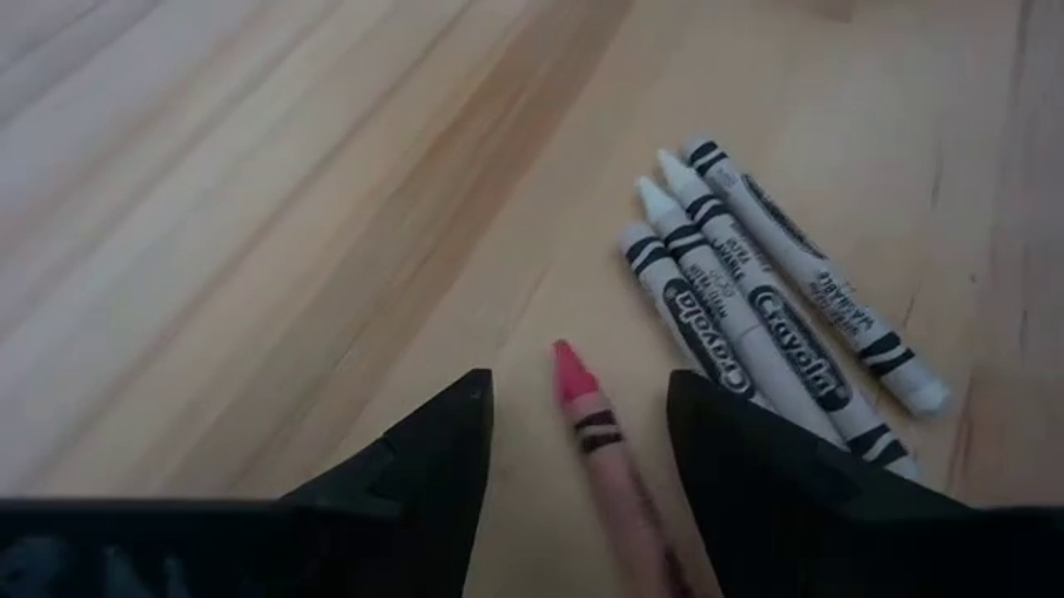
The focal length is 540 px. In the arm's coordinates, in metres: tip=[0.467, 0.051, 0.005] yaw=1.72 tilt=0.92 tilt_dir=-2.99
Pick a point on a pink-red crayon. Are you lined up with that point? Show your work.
Pink-red crayon: at (625, 509)
Where the gripper would land if lowered vertically: (585, 397)
Error right in the picture ≈ 0.006 m
Error up in the picture ≈ -0.022 m
Picture right, in the arm's axes = (cos(yaw), sin(yaw)) = (cos(1.72), sin(1.72)) = (-0.149, 0.989)
Picture up, in the arm's axes = (-sin(yaw), cos(yaw)) = (-0.989, -0.149)
Move = error right × picture right + error up × picture up = 0.006 × (-0.149, 0.989) + (-0.022) × (-0.989, -0.149) = (0.021, 0.009) m
Target = tip + move = (0.467, 0.051) + (0.021, 0.009) = (0.488, 0.060) m
Distance to move = √(0.021² + 0.009²) = 0.023 m
Lined up (within 0.02 m)? 0.023 ≥ 0.02, so no
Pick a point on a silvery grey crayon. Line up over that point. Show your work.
Silvery grey crayon: at (888, 357)
Where the gripper would land if lowered vertically: (585, 397)
Error right in the picture ≈ 0.061 m
Error up in the picture ≈ 0.006 m
Picture right, in the arm's axes = (cos(yaw), sin(yaw)) = (cos(1.72), sin(1.72)) = (-0.149, 0.989)
Picture up, in the arm's axes = (-sin(yaw), cos(yaw)) = (-0.989, -0.149)
Move = error right × picture right + error up × picture up = 0.061 × (-0.149, 0.989) + 0.006 × (-0.989, -0.149) = (-0.015, 0.059) m
Target = tip + move = (0.467, 0.051) + (-0.015, 0.059) = (0.452, 0.110) m
Distance to move = √((-0.015)² + 0.059²) = 0.061 m
Already lined up (within 0.02 m)? 0.061 ≥ 0.02, so no
